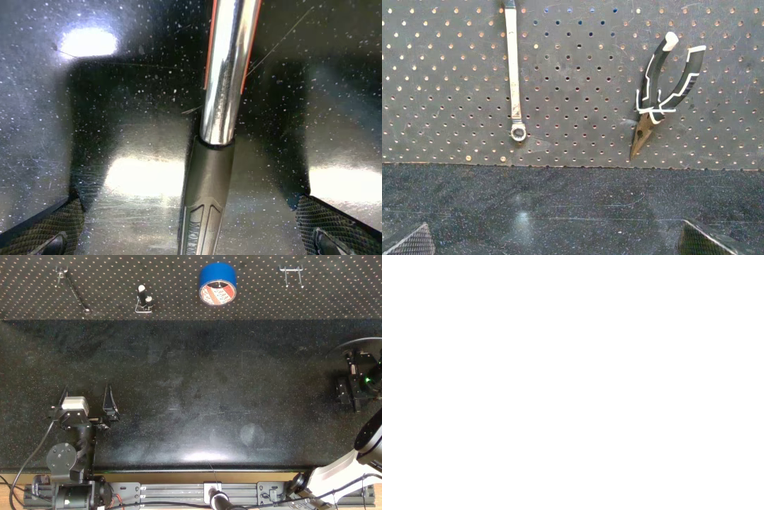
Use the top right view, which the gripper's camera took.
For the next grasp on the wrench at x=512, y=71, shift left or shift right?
I'm going with left.

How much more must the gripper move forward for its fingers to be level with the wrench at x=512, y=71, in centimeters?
Still 24.6 centimeters.

